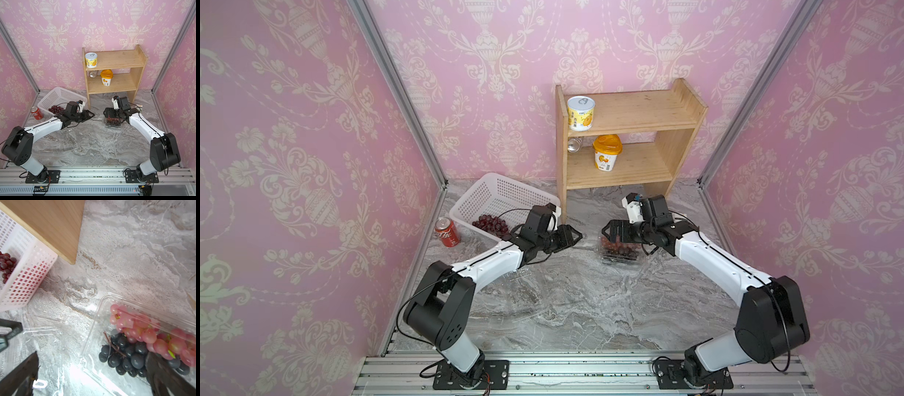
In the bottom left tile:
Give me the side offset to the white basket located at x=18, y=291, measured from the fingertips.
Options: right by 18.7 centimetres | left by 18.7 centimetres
left by 18.7 centimetres

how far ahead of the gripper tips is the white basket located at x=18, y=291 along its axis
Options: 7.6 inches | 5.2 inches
7.6 inches

